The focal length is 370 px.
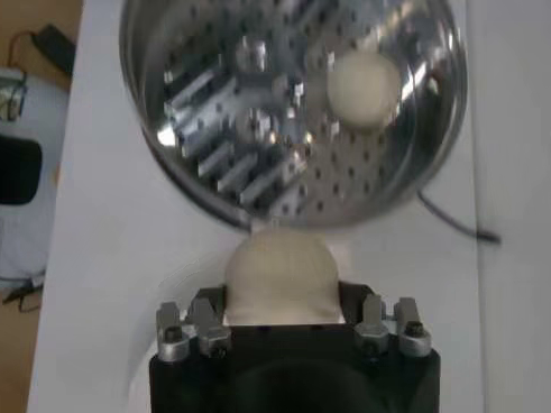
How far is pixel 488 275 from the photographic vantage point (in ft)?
1.756

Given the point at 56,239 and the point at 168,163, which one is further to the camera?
the point at 56,239

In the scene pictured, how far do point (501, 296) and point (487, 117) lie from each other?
276mm

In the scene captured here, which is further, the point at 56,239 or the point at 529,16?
the point at 529,16

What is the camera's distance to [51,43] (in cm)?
117.8

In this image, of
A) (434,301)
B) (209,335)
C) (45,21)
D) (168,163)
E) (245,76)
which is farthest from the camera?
(45,21)

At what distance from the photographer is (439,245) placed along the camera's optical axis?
54.0 centimetres

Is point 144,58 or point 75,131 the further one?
point 75,131

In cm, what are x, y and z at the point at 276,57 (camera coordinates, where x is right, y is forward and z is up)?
(0.1, 38.2, 15.3)

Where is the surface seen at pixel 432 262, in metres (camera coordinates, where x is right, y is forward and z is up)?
(0.227, 0.533, -0.081)

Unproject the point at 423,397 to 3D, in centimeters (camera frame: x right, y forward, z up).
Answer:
(5.3, 13.0, -6.8)

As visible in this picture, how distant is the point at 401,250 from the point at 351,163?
211mm

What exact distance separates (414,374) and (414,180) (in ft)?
0.663

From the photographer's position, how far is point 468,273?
0.538 metres

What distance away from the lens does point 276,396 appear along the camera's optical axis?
0.405 ft

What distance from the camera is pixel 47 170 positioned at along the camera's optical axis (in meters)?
0.934

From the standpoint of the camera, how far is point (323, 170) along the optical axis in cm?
37.2

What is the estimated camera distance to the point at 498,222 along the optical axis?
0.546m

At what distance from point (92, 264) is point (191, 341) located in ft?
1.184

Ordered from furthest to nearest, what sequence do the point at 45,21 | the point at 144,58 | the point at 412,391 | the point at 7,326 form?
the point at 45,21, the point at 7,326, the point at 144,58, the point at 412,391

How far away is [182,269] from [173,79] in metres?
0.235

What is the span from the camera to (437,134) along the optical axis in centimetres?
32.5

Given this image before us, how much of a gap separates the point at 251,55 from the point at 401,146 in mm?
177
